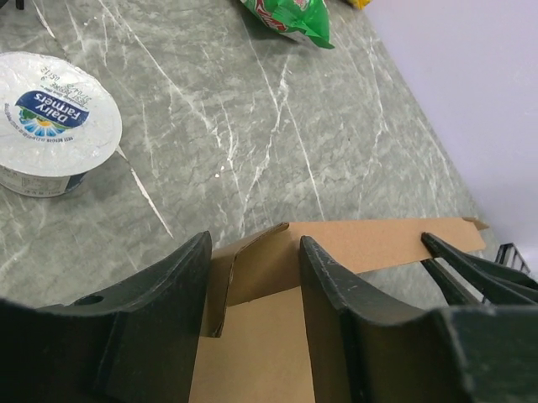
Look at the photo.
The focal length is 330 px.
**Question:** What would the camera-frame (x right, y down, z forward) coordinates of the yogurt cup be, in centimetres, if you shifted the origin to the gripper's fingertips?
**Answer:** [-10.5, -6.2, 2.6]

